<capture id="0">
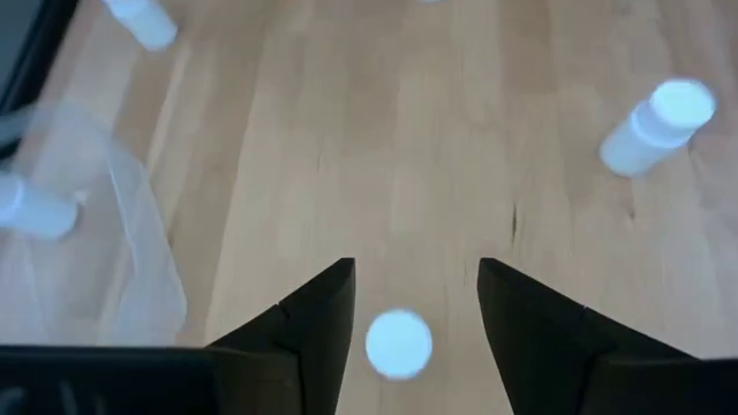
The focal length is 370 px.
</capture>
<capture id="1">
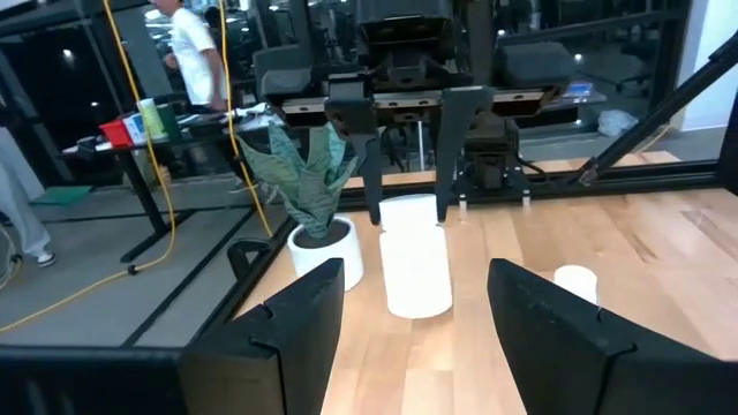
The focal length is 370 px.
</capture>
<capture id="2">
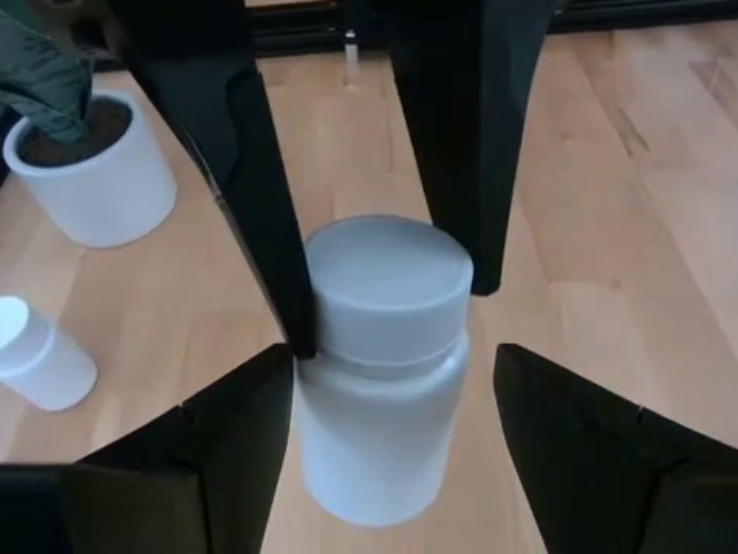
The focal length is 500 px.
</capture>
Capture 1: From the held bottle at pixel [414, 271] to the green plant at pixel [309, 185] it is 24.2 centimetres.
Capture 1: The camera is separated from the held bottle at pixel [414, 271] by 21.9 centimetres.
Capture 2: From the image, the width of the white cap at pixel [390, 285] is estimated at 2.9 centimetres.
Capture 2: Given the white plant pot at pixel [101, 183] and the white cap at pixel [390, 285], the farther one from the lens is the white plant pot.
